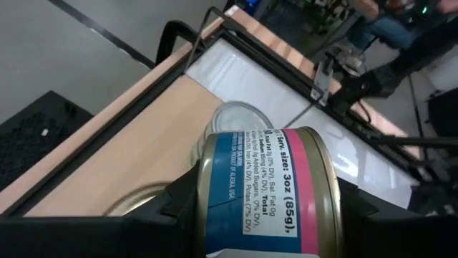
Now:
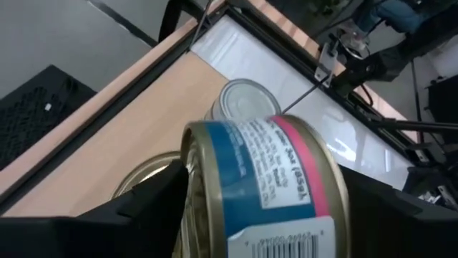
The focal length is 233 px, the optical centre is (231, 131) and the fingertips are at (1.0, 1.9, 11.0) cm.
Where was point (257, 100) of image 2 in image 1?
[250, 122]
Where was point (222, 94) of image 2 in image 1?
[215, 117]
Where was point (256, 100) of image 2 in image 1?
[250, 122]
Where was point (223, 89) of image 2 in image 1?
[216, 111]
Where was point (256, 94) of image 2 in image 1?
[250, 116]
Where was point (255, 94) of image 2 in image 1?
[249, 117]
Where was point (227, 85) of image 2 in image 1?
[220, 108]
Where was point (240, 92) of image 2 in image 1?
[233, 115]
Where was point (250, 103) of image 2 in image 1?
[244, 125]
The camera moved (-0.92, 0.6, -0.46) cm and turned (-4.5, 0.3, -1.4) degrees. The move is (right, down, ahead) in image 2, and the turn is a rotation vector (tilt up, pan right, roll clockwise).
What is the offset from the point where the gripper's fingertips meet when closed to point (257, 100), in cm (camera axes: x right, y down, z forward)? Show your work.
Match in image 1: (250, 122)
Lens distortion: small
Corrected for the turn = (250, 122) rotated by (4.5, -0.3, 1.4) degrees = (249, 104)
Disparity in x = 249 − 257 = -8 px, too small to triangulate
Depth ≈ 29.8 cm
Right of the camera = (x − centre x) × depth ÷ focal length = (257 − 231) × 29.8 ÷ 233 = 3.3 cm
Down from the camera = (y − centre y) × depth ÷ focal length = (100 − 131) × 29.8 ÷ 233 = -4.0 cm
From the fingertips = (right, down, depth) − fingertips = (3.3, -4.0, 29.8) − (1.0, 1.9, 11.0) = (2.3, -5.9, 18.8) cm
Is that point where the fingertips would close? no
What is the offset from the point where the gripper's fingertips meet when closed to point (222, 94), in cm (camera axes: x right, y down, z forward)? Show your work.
Match in image 1: (215, 117)
Lens distortion: small
Corrected for the turn = (215, 117) rotated by (4.5, -0.3, 1.4) degrees = (214, 98)
Disparity in x = 214 − 222 = -8 px, too small to triangulate
Depth ≈ 28.2 cm
Right of the camera = (x − centre x) × depth ÷ focal length = (222 − 231) × 28.2 ÷ 233 = -1.1 cm
Down from the camera = (y − centre y) × depth ÷ focal length = (94 − 131) × 28.2 ÷ 233 = -4.5 cm
From the fingertips = (right, down, depth) − fingertips = (-1.1, -4.5, 28.2) − (1.0, 1.9, 11.0) = (-2.1, -6.4, 17.2) cm
Is that point where the fingertips would close? no
